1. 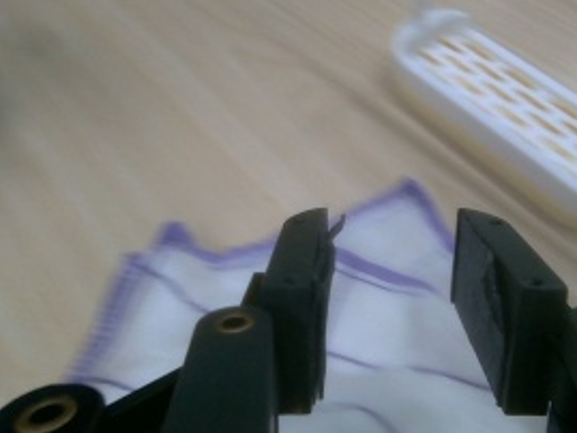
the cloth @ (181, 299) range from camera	21.2 centimeters
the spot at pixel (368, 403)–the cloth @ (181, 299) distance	9.2 centimeters
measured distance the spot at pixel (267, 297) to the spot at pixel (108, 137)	22.0 centimeters
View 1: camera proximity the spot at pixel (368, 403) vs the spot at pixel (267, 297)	the spot at pixel (267, 297)
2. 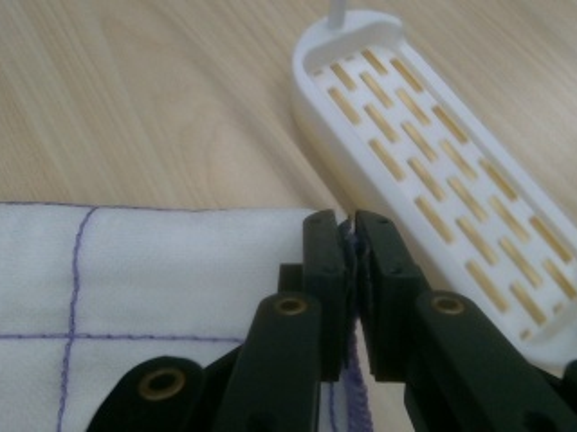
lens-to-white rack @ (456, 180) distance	16.2 centimeters
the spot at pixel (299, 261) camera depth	15.7 centimeters
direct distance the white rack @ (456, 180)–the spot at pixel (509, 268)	4.1 centimeters
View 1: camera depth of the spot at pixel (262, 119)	26.2 centimeters
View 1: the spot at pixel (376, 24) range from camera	29.5 centimeters
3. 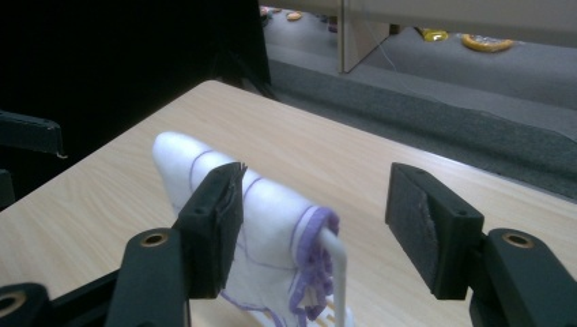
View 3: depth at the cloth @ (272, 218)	15.2 centimeters
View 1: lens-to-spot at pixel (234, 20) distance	31.0 centimeters
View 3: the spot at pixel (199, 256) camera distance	6.8 centimeters
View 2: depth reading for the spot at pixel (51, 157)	17.3 centimeters
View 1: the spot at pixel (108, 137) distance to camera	26.6 centimeters
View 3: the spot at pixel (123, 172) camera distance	48.7 centimeters
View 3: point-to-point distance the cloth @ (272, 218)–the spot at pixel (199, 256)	8.5 centimeters
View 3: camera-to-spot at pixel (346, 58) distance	171.5 centimeters
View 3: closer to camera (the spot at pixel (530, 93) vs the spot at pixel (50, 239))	the spot at pixel (50, 239)
